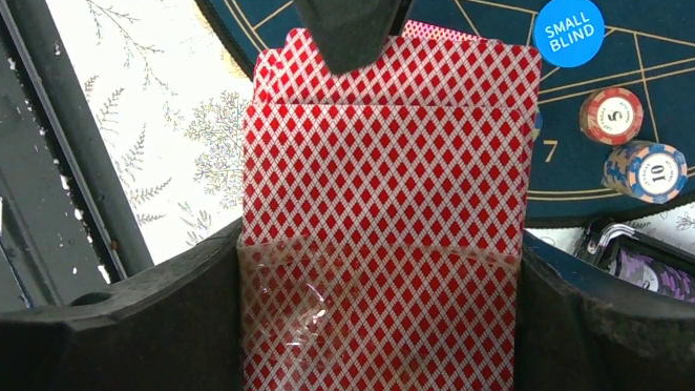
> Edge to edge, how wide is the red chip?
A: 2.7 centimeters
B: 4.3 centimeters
B: 4.3 centimeters
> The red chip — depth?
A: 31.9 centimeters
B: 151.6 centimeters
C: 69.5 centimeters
A: 31.9 centimeters
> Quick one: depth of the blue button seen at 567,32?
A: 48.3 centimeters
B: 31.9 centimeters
B: 31.9 centimeters
